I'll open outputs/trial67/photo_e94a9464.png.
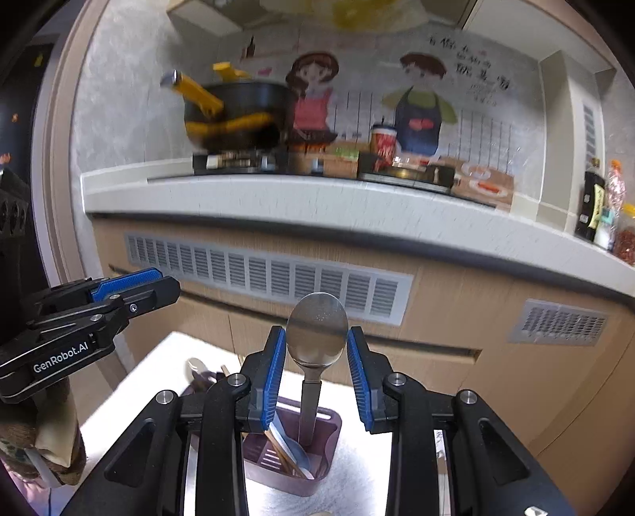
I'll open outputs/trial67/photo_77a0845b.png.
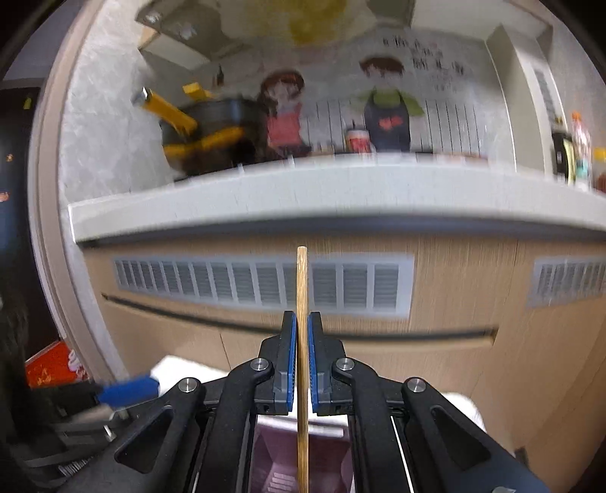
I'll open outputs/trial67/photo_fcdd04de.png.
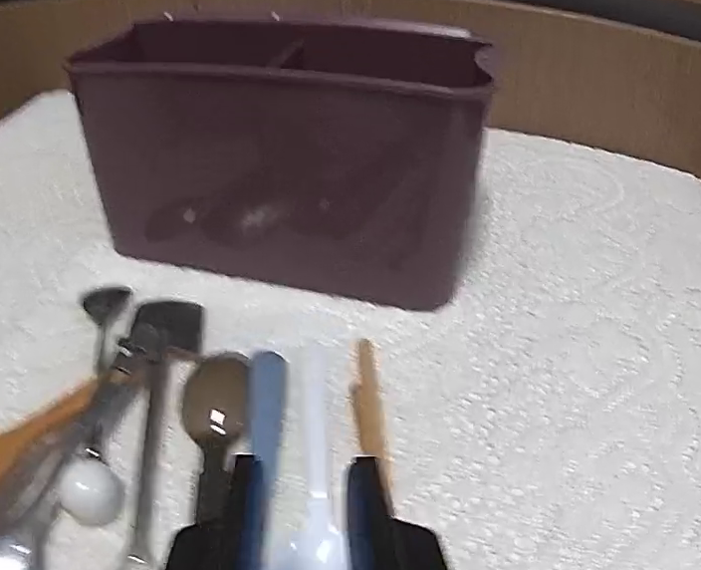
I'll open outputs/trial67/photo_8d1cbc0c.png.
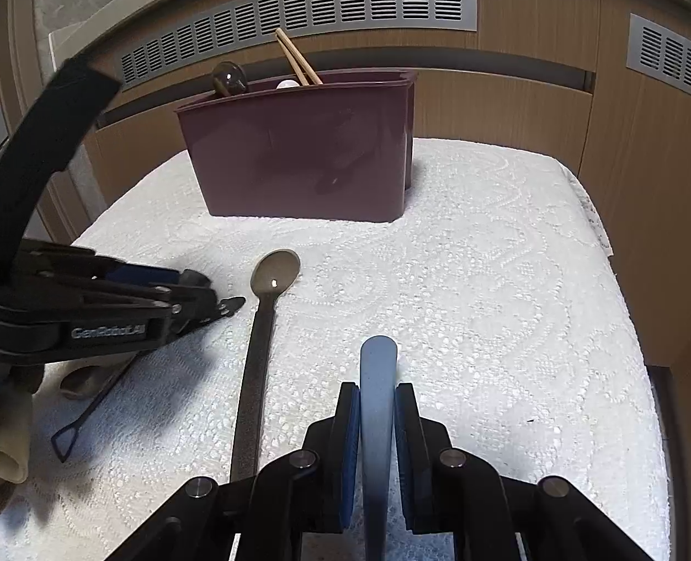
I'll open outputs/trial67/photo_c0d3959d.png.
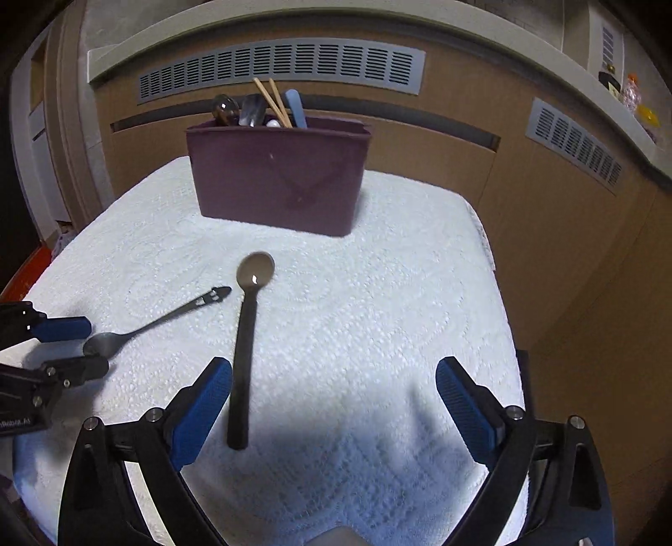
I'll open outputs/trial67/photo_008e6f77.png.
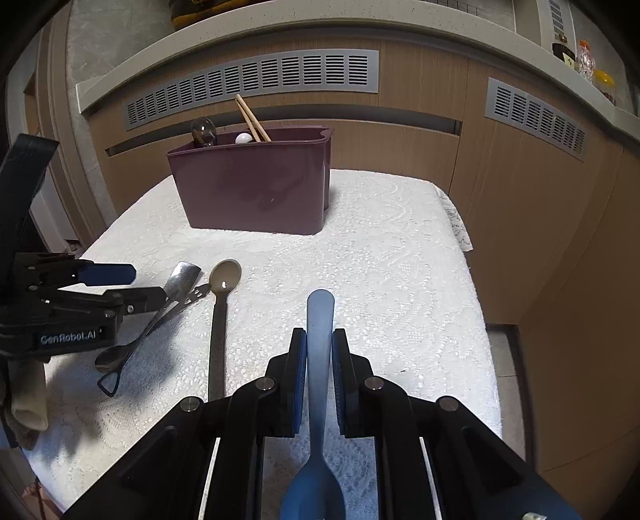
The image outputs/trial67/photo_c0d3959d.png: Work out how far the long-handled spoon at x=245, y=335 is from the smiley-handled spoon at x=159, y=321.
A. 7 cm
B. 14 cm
A

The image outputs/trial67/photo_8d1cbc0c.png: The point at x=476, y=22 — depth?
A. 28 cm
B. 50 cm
A

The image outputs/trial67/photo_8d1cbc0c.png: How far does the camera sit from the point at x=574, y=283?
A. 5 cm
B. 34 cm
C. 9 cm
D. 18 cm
D

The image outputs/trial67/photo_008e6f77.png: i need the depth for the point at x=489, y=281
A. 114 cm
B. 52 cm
B

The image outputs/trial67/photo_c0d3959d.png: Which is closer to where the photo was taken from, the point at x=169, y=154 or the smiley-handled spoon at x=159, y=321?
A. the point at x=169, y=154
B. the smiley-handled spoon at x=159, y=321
B

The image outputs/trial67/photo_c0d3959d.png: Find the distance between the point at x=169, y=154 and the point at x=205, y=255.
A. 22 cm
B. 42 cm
B

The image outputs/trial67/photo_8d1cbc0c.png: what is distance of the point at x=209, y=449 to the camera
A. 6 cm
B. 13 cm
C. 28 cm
B

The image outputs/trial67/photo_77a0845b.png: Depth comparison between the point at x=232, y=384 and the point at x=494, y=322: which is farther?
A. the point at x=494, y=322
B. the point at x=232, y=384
A

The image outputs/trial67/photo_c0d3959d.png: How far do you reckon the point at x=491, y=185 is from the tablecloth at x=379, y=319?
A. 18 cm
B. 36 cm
B

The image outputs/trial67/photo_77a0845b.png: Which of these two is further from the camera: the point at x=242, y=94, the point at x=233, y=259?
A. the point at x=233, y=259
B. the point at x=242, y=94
B

